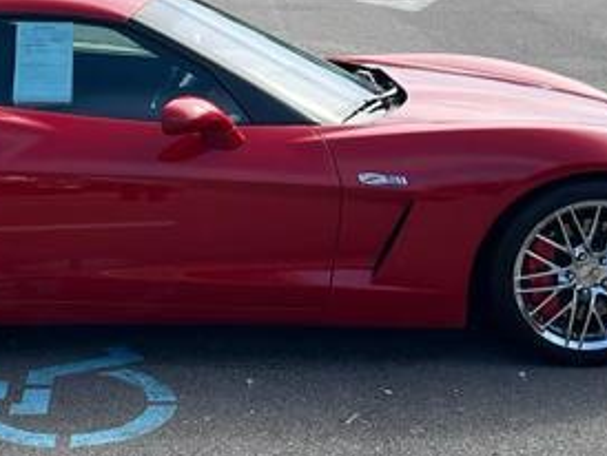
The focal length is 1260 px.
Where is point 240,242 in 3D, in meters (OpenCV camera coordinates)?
(-0.22, 0.05, 4.30)

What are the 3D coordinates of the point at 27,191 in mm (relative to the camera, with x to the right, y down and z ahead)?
(-927, -122, 4180)

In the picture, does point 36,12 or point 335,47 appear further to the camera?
point 335,47

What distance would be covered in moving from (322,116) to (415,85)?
2.56ft

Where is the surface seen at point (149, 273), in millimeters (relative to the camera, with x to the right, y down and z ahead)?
(-527, 156, 4303)

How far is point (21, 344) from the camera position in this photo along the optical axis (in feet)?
15.3

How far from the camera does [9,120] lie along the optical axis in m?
4.22

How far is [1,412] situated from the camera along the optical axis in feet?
13.4

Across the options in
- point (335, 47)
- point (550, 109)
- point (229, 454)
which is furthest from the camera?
point (335, 47)

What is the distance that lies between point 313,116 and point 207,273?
2.19 ft

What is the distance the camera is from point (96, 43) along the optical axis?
438cm

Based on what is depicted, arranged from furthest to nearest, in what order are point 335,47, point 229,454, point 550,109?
1. point 335,47
2. point 550,109
3. point 229,454

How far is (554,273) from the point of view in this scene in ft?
14.9

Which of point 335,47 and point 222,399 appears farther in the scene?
point 335,47

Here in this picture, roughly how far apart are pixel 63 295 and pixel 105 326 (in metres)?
0.56

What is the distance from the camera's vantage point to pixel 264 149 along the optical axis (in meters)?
4.29

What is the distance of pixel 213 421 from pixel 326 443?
379 millimetres

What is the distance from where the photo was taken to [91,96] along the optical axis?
4.32 meters

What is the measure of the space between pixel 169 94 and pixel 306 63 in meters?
0.79

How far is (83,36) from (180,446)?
1485 mm

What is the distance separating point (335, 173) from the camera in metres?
4.31

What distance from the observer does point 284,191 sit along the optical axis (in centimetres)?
428
